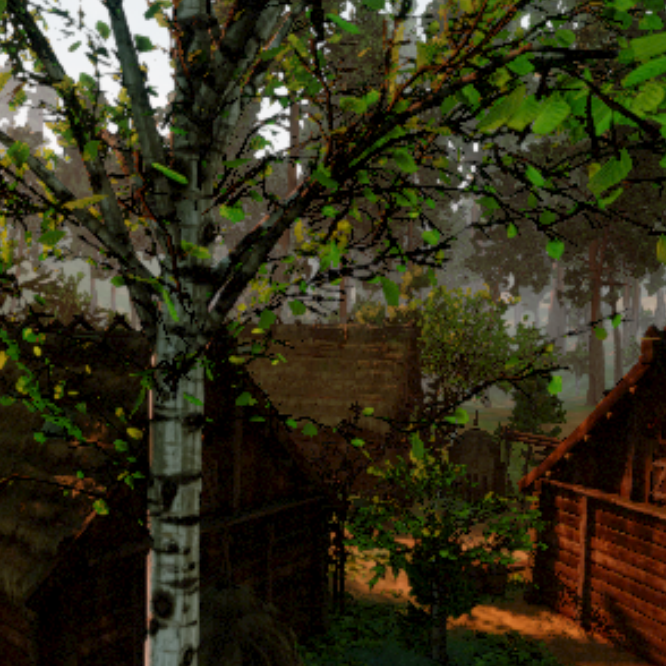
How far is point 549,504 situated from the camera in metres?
21.6

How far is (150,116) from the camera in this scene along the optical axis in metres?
6.15

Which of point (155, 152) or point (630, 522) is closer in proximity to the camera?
point (155, 152)

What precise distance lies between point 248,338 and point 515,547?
24234 millimetres

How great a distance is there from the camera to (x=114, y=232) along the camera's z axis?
742cm

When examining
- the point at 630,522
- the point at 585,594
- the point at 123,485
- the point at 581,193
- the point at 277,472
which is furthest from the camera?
the point at 581,193

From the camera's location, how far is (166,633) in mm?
6962

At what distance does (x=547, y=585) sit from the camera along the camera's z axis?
70.8 feet

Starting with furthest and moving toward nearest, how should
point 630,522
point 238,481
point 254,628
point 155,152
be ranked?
point 630,522
point 238,481
point 254,628
point 155,152

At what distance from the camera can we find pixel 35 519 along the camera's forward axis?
1309 cm

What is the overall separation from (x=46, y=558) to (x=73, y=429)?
22.6ft

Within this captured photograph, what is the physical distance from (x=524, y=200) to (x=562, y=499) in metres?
57.6

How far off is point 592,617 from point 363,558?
24.6 feet

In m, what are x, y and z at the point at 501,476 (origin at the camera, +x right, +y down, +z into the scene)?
(6.88, 6.22, 31.70)

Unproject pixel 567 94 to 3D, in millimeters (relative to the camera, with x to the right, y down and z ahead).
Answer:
(1124, -1169, 3911)

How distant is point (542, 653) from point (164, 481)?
14.8 metres

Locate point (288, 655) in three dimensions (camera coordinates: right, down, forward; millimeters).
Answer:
(-777, 5366, 11667)

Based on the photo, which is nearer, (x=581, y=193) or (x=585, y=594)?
(x=585, y=594)

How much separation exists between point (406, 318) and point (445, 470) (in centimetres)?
3439

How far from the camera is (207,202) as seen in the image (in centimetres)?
692

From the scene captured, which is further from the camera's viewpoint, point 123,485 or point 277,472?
point 277,472

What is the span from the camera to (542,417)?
35249 millimetres

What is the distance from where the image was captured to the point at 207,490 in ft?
51.7
